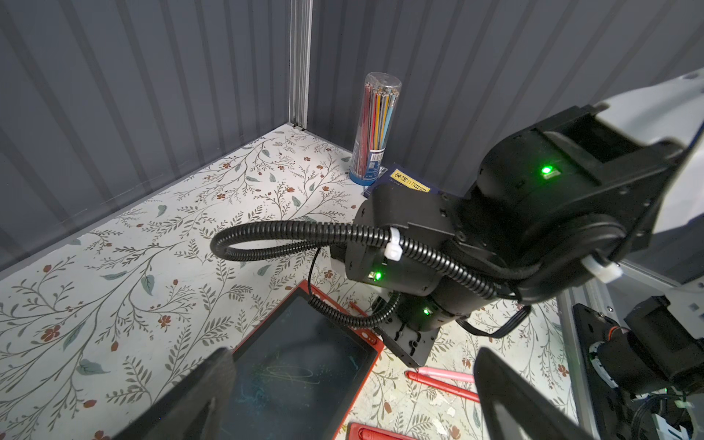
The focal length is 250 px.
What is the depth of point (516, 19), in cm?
43.0
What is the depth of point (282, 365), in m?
0.290
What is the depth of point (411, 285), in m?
0.161
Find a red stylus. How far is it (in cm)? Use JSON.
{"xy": [446, 387], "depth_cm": 30.6}
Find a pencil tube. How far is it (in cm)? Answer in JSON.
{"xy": [382, 86], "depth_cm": 43.8}
